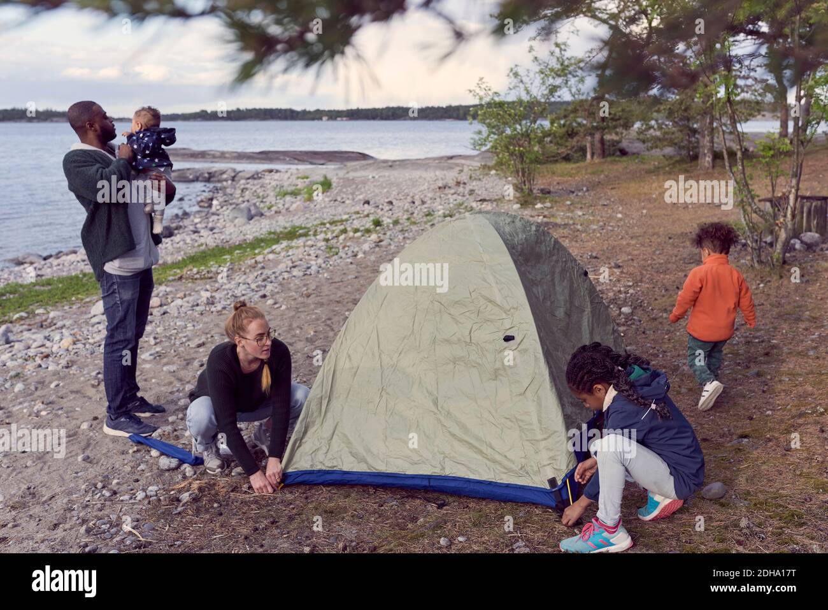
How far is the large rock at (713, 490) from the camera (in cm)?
443.8
